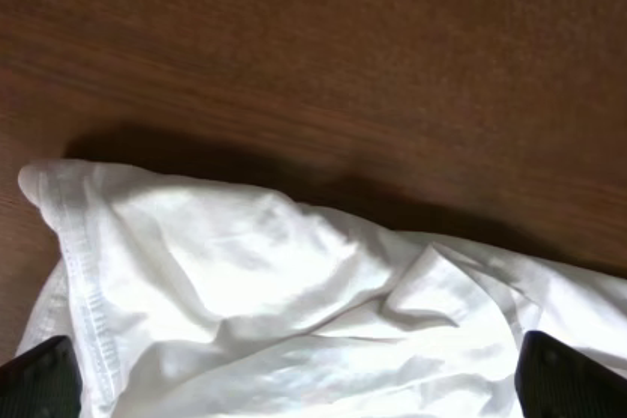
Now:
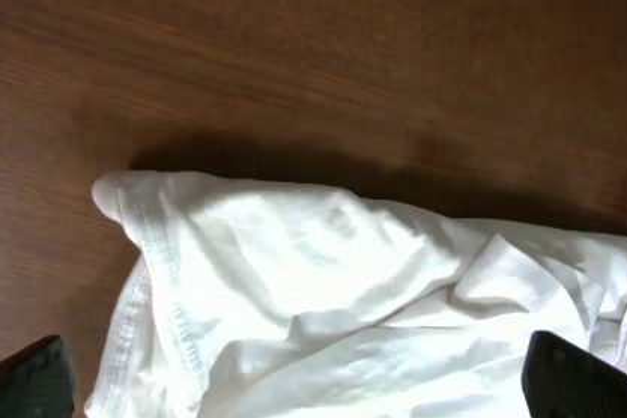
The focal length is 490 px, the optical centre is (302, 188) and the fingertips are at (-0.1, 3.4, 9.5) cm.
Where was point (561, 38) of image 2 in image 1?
[546, 71]
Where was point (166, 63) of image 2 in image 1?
[163, 100]
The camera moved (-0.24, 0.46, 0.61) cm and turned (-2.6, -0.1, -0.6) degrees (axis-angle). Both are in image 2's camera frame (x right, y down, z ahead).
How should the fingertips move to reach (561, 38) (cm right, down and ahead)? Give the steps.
Same point in image 1: (546, 71)
Lens distortion: small
With the camera's turn undone = (546, 71) rotated by (2.6, 0.1, 0.6) degrees = (551, 50)
Shift in y = 50 − 38 = 12 px
Pixels from centre = 50 − 188 = -138 px
Depth = (focal length × move down − pixels from centre × move ahead) / shift = (490 × 0.46 − (-138) × 0.61) / 12 = (225.4 − (-84.18)) / 12 = 309.58 / 12 = 25.8 cm
Right of the camera ≈ 13.8 cm
Down from the camera ≈ -8.0 cm
From the fingertips = (right, down, depth) − fingertips = (13.8, -8.0, 25.8) − (-0.1, 3.4, 9.5) = (13.9, -11.4, 16.3) cm
Would the fingertips close on that exact spot? no
